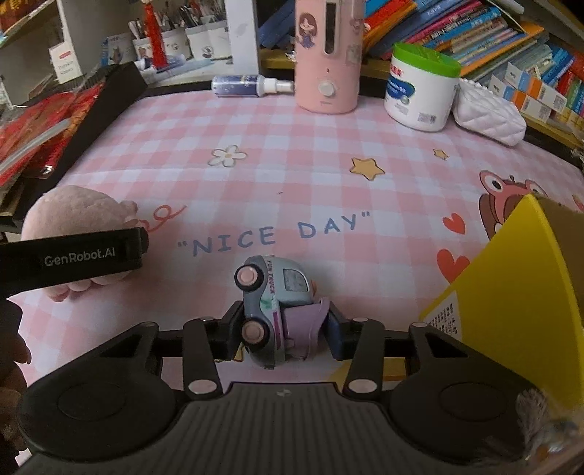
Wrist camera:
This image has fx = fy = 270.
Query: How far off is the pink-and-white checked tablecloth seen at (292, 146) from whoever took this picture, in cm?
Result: It's roughly 28 cm from the lens.
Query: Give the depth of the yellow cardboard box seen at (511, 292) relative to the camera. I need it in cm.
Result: The camera is 8 cm from the yellow cardboard box seen at (511, 292).
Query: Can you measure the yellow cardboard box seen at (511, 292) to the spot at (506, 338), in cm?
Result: About 2 cm apart.
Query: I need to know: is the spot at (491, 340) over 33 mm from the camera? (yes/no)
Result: yes
